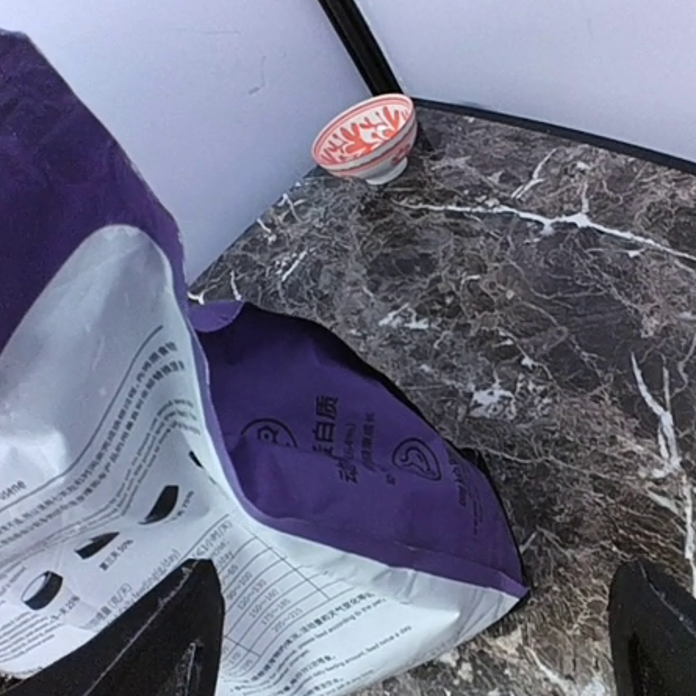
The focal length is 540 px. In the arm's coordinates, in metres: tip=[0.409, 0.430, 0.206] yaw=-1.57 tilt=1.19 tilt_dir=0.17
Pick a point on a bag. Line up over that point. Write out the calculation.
Bag: pixel (138, 438)
Going straight down, the gripper lands at: (563, 655)
Offset right in the image ~ -0.059 m
Offset up in the image ~ 0.031 m
Image right, in the arm's axes = (cos(yaw), sin(yaw)) = (cos(-1.57), sin(-1.57)) = (0.001, -1.000)
Image up, in the arm's axes = (-sin(yaw), cos(yaw)) = (1.000, 0.001)
Move = offset right * image right + offset up * image up = -0.059 * (0.001, -1.000) + 0.031 * (1.000, 0.001) = (0.031, 0.059) m
Target = tip + move = (0.409, 0.430) + (0.031, 0.059) = (0.440, 0.489) m
Length of the move = sqrt(0.031**2 + 0.059**2) = 0.067 m
Lined up to begin with (within 0.02 m)? 0.067 >= 0.02, so no
